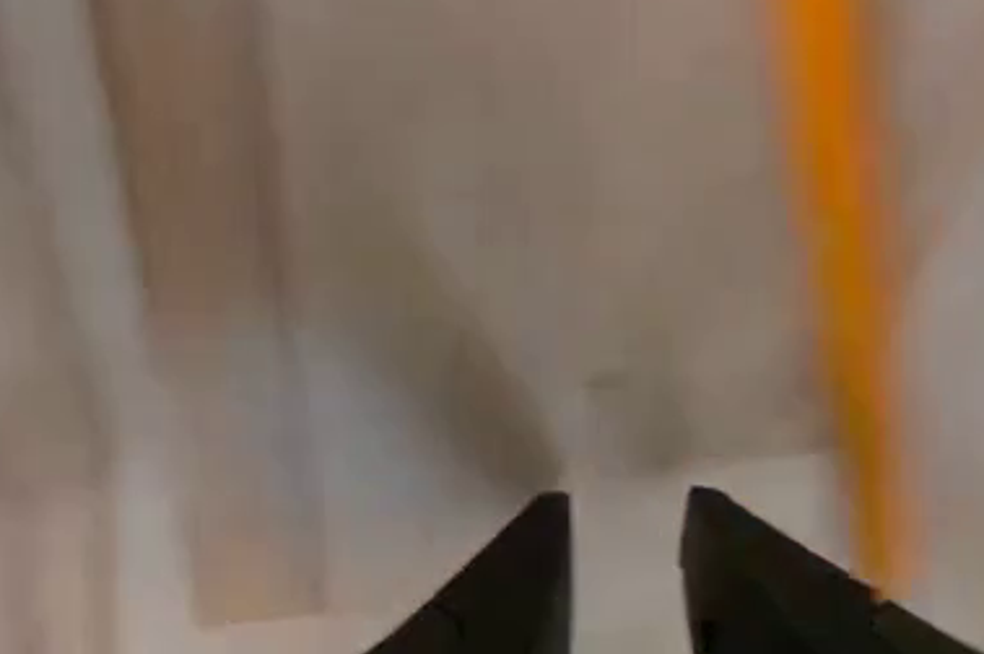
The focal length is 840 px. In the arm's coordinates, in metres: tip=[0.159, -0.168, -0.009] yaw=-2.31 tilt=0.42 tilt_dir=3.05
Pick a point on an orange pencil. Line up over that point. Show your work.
Orange pencil: at (832, 224)
Going straight down, the gripper lands at: (628, 505)
Error right in the picture ≈ 0.022 m
Error up in the picture ≈ 0.039 m
Picture right, in the arm's axes = (cos(yaw), sin(yaw)) = (cos(-2.31), sin(-2.31)) = (-0.674, -0.739)
Picture up, in the arm's axes = (-sin(yaw), cos(yaw)) = (0.739, -0.674)
Move = error right · picture right + error up · picture up = 0.022 · (-0.674, -0.739) + 0.039 · (0.739, -0.674) = (0.014, -0.043) m
Target = tip + move = (0.159, -0.168) + (0.014, -0.043) = (0.173, -0.211) m
Length of the move = √(0.014² + (-0.043)²) = 0.045 m
Lined up before the move (within 0.02 m)? 0.045 ≥ 0.02, so no
